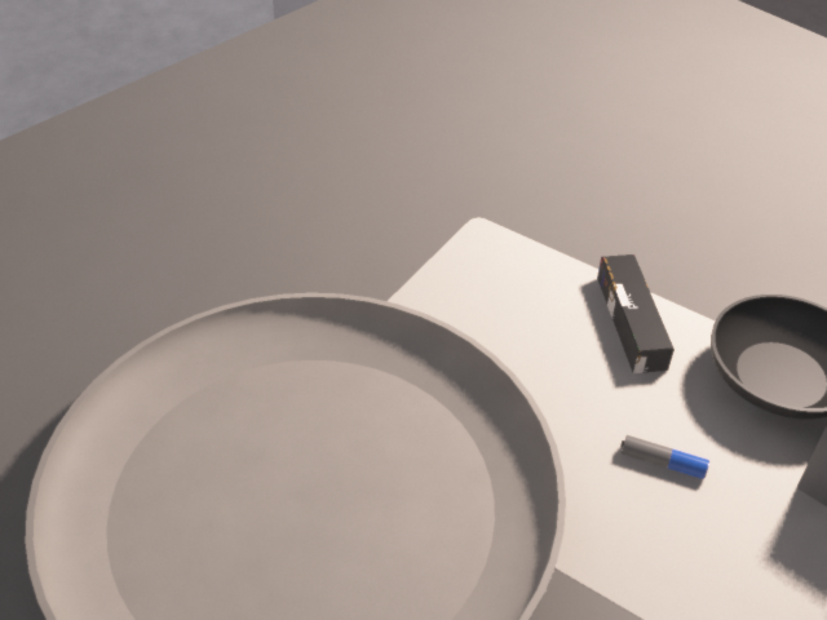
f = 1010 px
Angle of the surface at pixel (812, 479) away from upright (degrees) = 0°
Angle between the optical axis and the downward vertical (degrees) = 45°
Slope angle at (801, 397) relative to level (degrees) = 0°
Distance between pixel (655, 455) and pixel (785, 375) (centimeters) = 10.3 cm
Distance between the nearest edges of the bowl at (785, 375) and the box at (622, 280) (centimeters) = 2.0 cm
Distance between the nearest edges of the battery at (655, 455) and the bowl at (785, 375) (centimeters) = 4.1 cm
